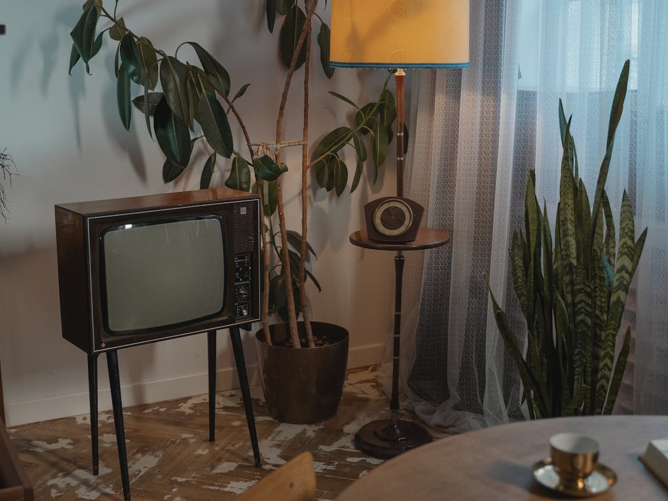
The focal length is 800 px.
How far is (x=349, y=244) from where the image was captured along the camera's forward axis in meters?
3.24

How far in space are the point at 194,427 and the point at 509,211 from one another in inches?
51.0

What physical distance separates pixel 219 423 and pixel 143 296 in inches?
30.7

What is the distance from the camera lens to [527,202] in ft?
6.47

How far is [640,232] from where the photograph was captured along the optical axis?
214cm

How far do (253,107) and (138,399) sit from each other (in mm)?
1159

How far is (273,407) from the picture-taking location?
9.28 feet

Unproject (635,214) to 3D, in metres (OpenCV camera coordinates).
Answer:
(0.81, -0.10, 2.16)

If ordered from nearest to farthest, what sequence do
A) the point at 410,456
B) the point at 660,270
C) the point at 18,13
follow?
the point at 410,456
the point at 660,270
the point at 18,13

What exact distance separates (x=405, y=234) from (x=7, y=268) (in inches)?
52.5

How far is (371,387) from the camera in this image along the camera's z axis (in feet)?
10.4

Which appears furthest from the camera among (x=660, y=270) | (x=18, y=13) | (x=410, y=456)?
(x=18, y=13)

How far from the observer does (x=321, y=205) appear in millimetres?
3156

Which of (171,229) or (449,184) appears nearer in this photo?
(171,229)

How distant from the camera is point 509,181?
8.25 feet

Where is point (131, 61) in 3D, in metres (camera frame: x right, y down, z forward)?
(-0.60, -0.56, 2.35)

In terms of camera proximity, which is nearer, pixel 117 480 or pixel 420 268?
pixel 117 480

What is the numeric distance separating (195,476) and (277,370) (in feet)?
1.62

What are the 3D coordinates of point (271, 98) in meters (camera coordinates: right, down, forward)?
(-0.23, -0.56, 2.96)

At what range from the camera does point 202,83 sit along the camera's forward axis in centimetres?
240

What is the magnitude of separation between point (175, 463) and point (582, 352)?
1323mm

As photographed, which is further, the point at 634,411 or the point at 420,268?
the point at 420,268

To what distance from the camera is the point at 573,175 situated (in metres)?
1.88
